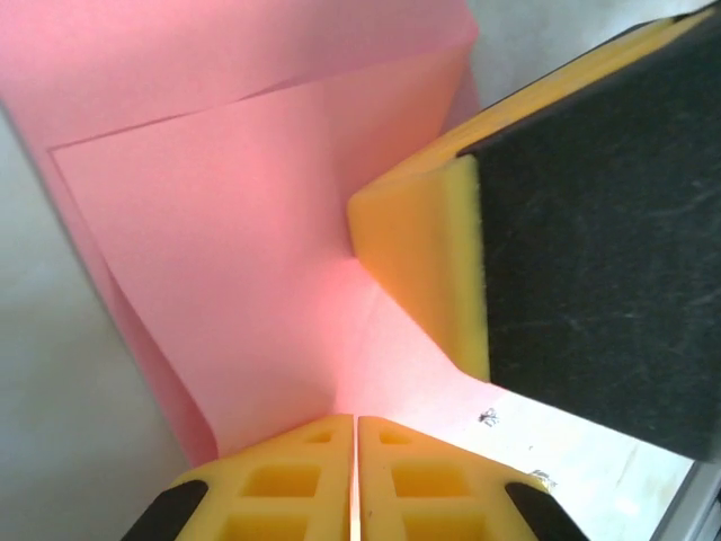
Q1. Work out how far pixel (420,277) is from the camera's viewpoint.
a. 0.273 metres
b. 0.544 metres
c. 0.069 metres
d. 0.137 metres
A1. c.

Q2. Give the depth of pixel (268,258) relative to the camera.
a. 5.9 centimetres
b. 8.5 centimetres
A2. b.

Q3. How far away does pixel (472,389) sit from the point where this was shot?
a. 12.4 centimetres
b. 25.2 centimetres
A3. a.

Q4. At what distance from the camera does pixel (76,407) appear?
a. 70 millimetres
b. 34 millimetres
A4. a.

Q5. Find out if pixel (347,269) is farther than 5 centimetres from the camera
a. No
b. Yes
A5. b.

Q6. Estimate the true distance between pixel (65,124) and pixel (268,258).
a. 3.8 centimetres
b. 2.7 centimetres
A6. a.

